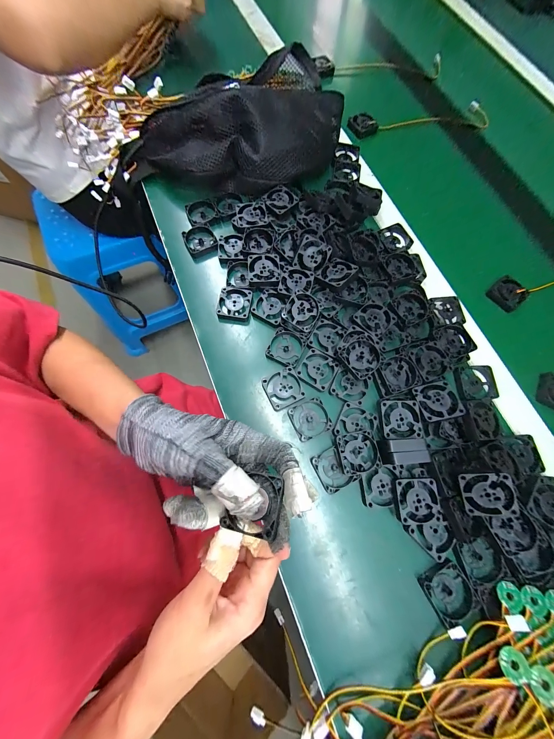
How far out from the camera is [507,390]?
0.30 m

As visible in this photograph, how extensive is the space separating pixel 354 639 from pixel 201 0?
87.9 centimetres

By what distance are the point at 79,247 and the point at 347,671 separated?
0.94m

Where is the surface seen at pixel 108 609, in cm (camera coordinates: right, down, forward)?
(-12.6, 18.0, 19.0)

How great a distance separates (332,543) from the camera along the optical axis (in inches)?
10.15

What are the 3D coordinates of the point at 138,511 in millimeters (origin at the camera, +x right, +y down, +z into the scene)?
(-132, 135, 242)

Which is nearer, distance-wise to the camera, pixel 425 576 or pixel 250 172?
pixel 425 576

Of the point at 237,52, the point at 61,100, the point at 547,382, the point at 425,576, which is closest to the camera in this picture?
the point at 425,576

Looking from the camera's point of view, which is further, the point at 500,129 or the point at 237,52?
the point at 500,129

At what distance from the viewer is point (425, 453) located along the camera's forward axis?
24.5 centimetres

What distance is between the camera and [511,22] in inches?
22.65

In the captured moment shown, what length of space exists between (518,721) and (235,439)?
305 millimetres

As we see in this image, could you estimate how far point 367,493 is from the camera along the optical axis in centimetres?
26.0

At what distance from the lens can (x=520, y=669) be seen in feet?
0.66

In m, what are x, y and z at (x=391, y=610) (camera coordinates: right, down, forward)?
(0.110, 0.231, 0.243)

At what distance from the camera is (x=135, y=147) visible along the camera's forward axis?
0.37 metres

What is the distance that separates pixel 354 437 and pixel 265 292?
20.5 cm

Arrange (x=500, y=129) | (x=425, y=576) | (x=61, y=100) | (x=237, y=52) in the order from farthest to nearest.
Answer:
(x=500, y=129) → (x=237, y=52) → (x=61, y=100) → (x=425, y=576)

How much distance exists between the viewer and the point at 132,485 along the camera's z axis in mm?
245

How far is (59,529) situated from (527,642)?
389 millimetres

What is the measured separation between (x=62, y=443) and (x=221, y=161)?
0.39 metres

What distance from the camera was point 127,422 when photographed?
19.7 centimetres

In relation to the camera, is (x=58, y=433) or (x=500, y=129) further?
(x=500, y=129)
